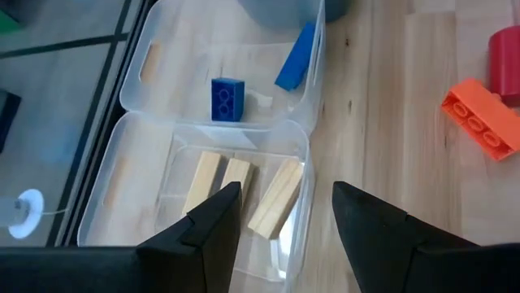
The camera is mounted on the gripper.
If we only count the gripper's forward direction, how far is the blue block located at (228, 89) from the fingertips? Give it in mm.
194
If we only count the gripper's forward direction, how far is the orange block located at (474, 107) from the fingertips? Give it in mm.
105
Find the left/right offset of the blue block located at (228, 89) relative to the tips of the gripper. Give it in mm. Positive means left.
47
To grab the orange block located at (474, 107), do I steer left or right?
right
